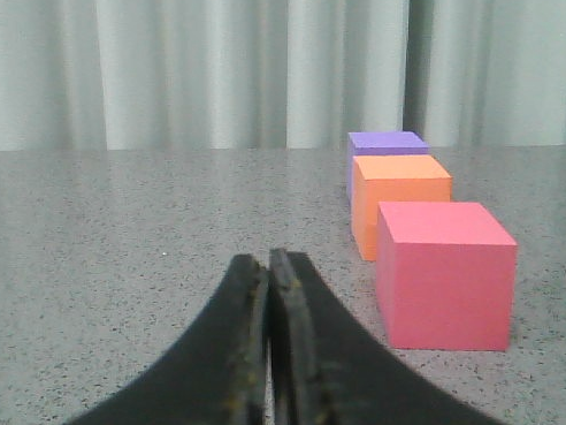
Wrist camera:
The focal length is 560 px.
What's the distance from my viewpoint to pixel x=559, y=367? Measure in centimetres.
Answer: Around 29.3 centimetres.
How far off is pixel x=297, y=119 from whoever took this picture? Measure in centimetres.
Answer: About 70.7 centimetres from the camera.
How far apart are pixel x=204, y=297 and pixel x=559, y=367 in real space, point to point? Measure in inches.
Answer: Estimated: 7.8 inches.
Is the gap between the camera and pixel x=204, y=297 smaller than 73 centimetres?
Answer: Yes
